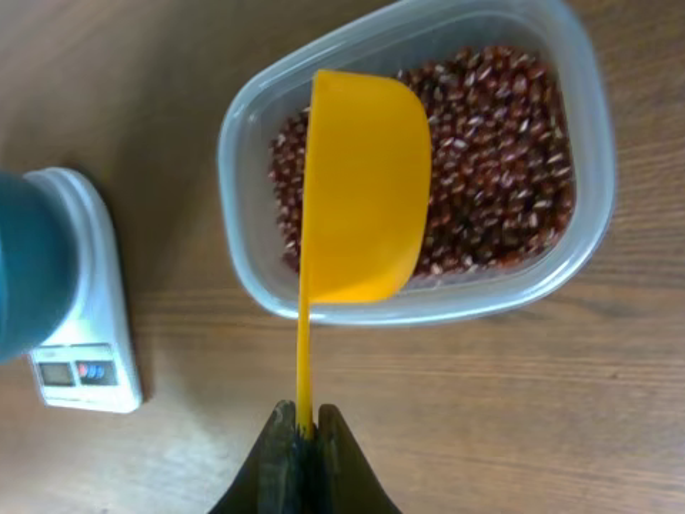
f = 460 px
Which one is more distant from the lens: pixel (x=665, y=77) or pixel (x=103, y=114)? Reply in plain English.
I'd go with pixel (x=103, y=114).

Tell me which of pixel (x=644, y=480) and pixel (x=320, y=367) sits nearer to the lens. Reply in plain English.
Pixel (x=644, y=480).

Which has more distance from the camera: pixel (x=288, y=476) or pixel (x=582, y=333)? Reply in plain English.
Pixel (x=582, y=333) is deeper.

What is the distance between the camera and pixel (x=661, y=491), in millimeters? Reply in plain English.
Roughly 208 mm from the viewpoint.

If you stretched a string from pixel (x=103, y=114) straight to pixel (x=665, y=77), how long would it be, in millimeters? Reply in plain English.
~401 mm

need distance pixel (x=661, y=491) to pixel (x=582, y=333)
Report lengths in millimeters. Reply in plain English.
It comes to 73 mm.

